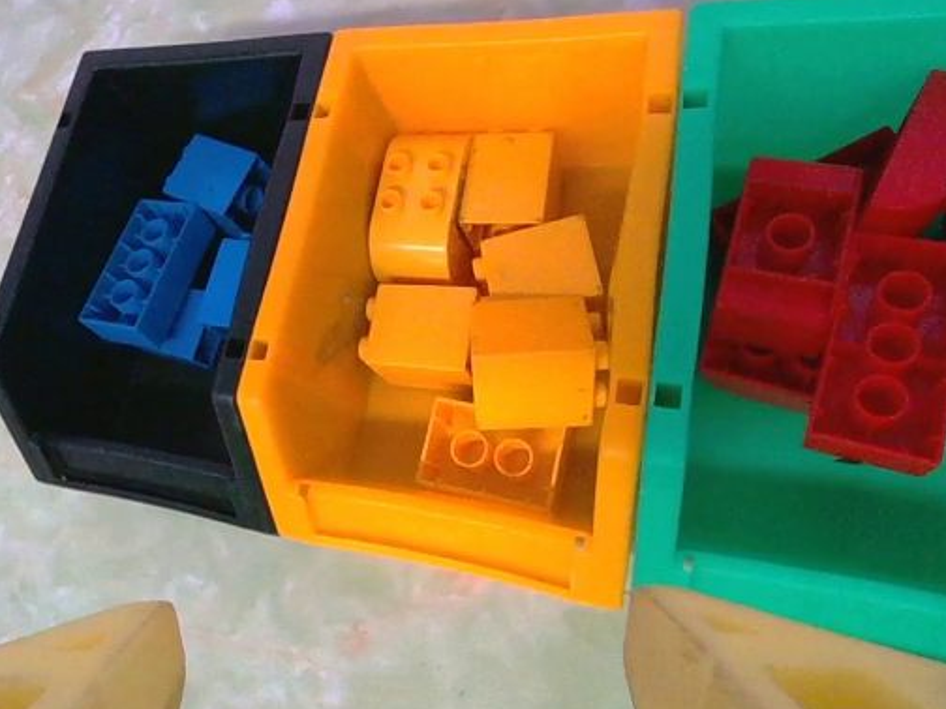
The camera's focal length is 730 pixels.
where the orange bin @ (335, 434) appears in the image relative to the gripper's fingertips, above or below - above
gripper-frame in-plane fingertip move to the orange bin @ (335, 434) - left by 1 in, down by 3 in
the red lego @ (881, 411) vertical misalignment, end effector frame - down by 1 in
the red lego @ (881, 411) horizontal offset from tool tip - right by 5 in
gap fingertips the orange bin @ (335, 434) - 7 in
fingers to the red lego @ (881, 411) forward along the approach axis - 4 in
